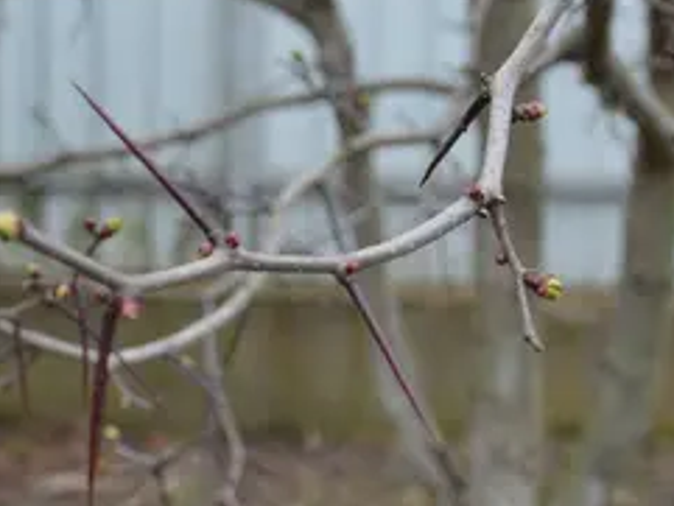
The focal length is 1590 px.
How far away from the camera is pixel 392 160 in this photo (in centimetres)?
626

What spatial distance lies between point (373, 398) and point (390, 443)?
0.18 m

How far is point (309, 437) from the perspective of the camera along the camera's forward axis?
6.26 m

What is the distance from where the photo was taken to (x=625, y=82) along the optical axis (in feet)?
8.85

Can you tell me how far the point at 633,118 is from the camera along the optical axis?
9.41 feet

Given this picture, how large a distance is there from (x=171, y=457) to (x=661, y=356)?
48.7 inches

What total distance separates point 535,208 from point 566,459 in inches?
104

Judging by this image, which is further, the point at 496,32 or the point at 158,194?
the point at 158,194

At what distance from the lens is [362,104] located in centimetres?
325

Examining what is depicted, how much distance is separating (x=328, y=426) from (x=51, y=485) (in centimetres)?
118

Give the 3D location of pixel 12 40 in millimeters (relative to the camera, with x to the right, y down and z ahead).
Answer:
(-1376, -901, 6677)

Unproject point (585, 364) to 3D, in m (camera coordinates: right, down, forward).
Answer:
(0.94, 0.42, 6.10)

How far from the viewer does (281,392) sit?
6.30m

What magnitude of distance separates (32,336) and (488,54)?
1313 millimetres

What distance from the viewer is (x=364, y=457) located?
20.0 ft

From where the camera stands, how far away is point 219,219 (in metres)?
3.06

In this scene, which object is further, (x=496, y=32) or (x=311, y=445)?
(x=311, y=445)

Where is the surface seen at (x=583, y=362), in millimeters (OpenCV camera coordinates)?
(930, 412, 6088)

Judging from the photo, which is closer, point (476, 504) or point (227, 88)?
point (476, 504)

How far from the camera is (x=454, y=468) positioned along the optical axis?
10.1 ft

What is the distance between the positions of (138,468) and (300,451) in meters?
3.66
